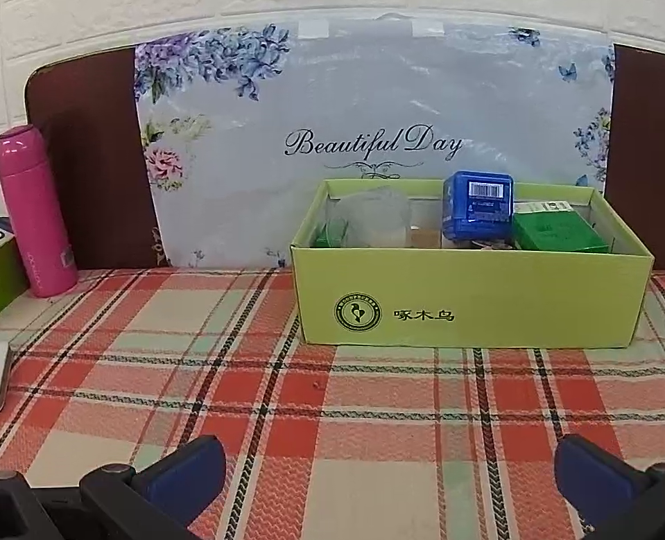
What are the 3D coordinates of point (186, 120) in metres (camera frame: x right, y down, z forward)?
(-0.154, -0.155, 0.507)

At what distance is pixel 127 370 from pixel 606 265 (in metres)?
0.392

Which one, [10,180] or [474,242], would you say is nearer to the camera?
[474,242]

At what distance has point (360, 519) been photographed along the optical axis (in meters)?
0.270

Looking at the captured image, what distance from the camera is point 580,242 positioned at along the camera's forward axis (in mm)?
369

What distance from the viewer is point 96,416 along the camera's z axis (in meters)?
0.355

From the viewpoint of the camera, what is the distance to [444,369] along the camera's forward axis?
383 mm

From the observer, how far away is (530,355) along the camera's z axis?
1.272ft

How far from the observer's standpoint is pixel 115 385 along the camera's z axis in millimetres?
387

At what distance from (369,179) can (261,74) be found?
152 mm

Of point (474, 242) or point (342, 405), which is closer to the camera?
point (342, 405)

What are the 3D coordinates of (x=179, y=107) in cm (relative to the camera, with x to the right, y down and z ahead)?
(-16.0, -16.9, 50.1)

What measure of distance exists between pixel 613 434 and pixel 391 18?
0.415 metres

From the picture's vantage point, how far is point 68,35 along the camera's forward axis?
0.502 meters

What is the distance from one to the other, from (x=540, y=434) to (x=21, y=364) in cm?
44.5

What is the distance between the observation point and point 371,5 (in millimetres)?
462

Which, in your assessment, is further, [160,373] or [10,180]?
[10,180]
